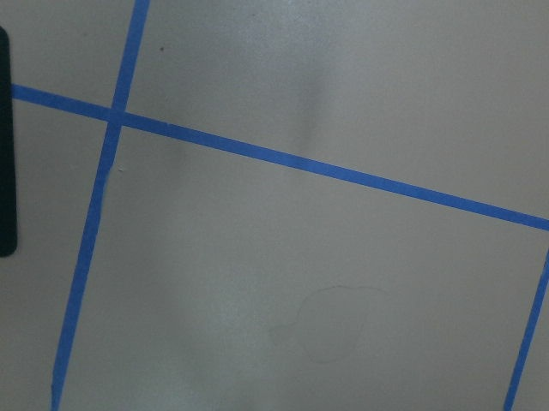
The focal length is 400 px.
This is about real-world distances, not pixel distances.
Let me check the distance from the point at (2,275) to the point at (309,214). Straight line: 9.3in.
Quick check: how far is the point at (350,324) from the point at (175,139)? Just about 8.5in.
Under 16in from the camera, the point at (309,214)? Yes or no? Yes
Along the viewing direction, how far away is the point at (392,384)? It's 14.1in away.
